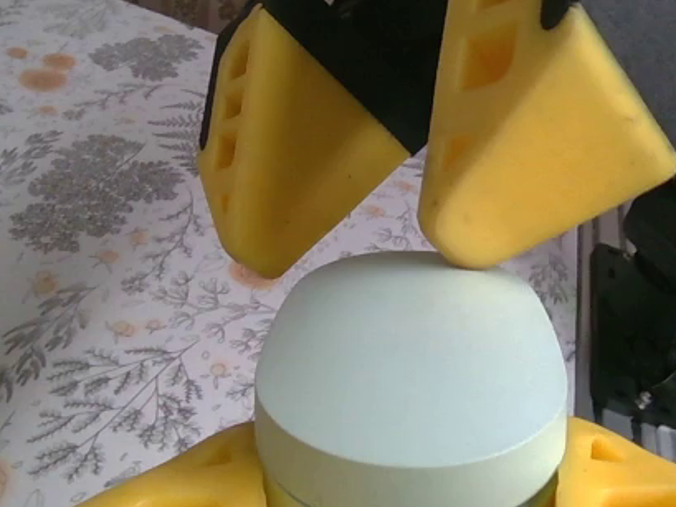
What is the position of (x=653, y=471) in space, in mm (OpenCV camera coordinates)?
(36, 25, 71)

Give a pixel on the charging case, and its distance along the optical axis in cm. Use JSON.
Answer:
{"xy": [410, 448], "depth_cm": 6.6}

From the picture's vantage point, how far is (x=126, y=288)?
456mm

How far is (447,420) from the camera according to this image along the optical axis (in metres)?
0.068

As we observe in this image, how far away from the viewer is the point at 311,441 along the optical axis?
0.225ft

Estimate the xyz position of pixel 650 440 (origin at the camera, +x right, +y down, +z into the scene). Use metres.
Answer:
(0.224, 0.134, 0.448)

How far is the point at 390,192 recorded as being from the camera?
61.0 centimetres

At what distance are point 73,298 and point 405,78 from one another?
33.1cm

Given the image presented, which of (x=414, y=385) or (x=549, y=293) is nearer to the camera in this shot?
(x=414, y=385)

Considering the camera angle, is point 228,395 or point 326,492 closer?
point 326,492

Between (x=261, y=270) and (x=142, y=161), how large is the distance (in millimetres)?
448

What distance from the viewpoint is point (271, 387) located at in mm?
77

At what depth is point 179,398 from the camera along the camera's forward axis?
15.76 inches

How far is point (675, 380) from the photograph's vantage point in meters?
0.488

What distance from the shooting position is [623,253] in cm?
60.3

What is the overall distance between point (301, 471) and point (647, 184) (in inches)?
2.62

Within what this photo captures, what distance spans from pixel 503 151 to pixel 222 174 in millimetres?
82

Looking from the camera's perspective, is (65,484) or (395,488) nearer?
(395,488)
